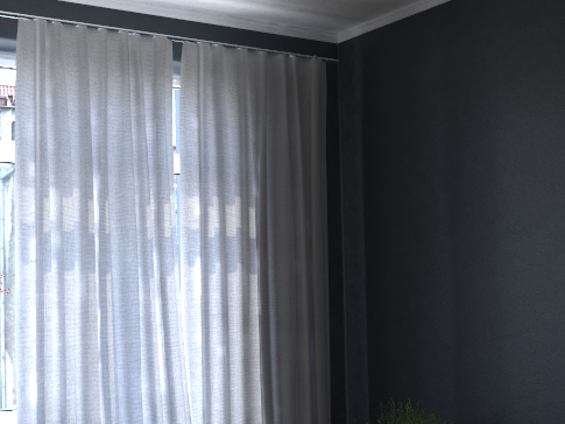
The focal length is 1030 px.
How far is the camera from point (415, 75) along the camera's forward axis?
562cm

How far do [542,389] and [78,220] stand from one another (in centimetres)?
230

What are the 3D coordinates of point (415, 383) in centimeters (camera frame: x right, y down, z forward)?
(70, 91, 550)

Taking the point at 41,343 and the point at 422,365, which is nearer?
the point at 41,343

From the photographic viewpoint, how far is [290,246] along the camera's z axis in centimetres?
554

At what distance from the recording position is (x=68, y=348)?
186 inches

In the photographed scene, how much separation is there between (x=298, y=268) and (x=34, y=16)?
191 centimetres

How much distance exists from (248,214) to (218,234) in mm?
198

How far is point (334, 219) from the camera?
6027 mm

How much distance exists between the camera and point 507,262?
5043 mm

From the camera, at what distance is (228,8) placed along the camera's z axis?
558cm

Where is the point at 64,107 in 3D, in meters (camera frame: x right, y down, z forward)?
(-1.03, -0.49, 4.85)

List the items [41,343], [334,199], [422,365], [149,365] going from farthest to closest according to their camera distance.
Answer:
[334,199] → [422,365] → [149,365] → [41,343]

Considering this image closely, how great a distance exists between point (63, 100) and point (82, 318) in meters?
1.04

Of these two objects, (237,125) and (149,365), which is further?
(237,125)

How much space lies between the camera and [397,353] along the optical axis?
562cm

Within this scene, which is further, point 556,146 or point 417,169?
point 417,169

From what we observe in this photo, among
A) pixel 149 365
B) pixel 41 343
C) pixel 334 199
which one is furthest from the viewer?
pixel 334 199

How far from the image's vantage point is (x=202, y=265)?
17.2ft

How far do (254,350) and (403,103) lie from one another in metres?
1.56

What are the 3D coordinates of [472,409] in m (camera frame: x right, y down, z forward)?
(0.93, 0.98, 5.17)

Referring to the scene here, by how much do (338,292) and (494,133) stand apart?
1377 mm

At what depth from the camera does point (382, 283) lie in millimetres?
5749
